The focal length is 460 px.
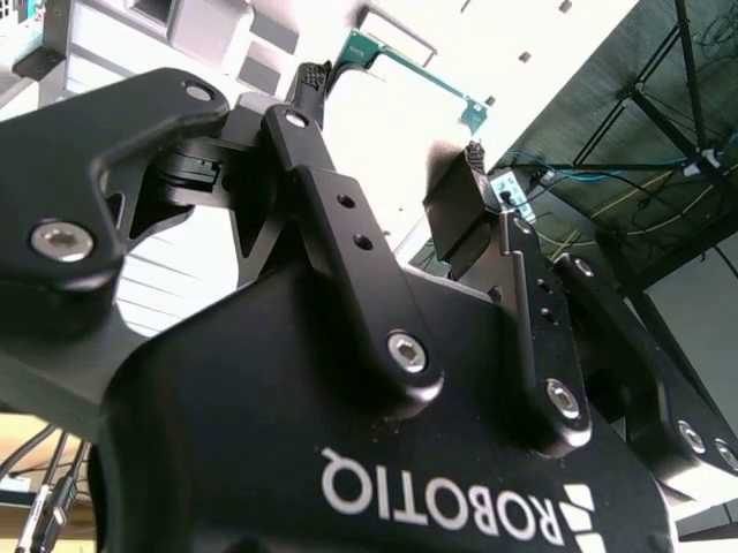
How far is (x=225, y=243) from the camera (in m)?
0.463

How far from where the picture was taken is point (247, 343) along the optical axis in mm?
69

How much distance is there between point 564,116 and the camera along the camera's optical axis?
1.219 m

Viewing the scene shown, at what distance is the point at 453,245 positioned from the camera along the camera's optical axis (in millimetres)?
143

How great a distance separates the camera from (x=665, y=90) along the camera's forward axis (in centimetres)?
118.1

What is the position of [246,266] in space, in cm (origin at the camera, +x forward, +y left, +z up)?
(11.2, 2.9, 0.2)

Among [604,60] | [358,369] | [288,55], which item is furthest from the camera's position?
[604,60]

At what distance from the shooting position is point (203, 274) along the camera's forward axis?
0.496 m

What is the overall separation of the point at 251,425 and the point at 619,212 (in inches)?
65.34

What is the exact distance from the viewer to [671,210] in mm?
1467

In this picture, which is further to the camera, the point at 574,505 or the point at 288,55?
the point at 288,55

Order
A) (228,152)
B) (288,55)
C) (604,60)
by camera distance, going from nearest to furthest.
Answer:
(228,152) < (288,55) < (604,60)

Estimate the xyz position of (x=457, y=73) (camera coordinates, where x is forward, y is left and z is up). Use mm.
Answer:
(346, -69, 154)

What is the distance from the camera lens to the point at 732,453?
0.095 metres

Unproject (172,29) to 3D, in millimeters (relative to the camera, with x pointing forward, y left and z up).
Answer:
(193, 83, 105)

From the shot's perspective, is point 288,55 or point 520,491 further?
point 288,55

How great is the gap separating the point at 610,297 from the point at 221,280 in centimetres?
44.3

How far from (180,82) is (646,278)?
1.665m

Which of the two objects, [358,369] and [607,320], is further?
[607,320]

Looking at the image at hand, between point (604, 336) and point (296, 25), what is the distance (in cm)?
29.4

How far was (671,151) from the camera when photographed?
4.315ft

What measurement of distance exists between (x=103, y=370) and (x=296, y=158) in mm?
57
